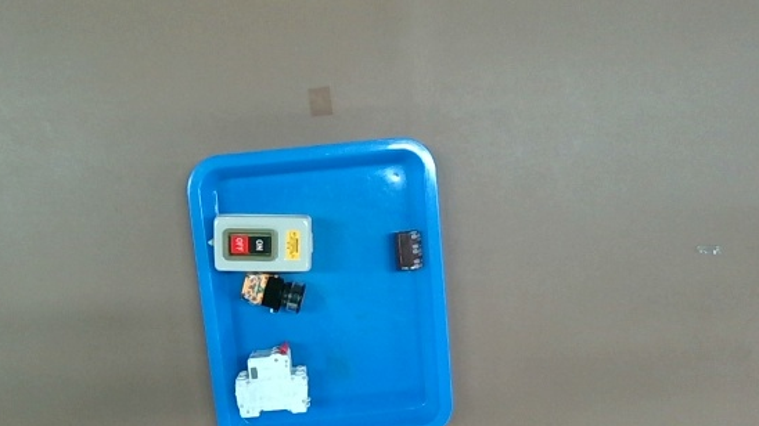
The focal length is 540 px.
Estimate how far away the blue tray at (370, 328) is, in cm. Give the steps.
Actual size: about 26.0 cm
Opposite edges: (203, 308), (443, 284)
Size in the image = sqrt((443 - 203)^2 + (308 - 284)^2) = 241 px
Depth = focal length * actual size / size in the image = 540 * 26.0 / 241 = 58.3 cm
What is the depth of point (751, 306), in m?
0.624
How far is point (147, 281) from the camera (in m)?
0.604
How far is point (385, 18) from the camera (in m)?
0.572
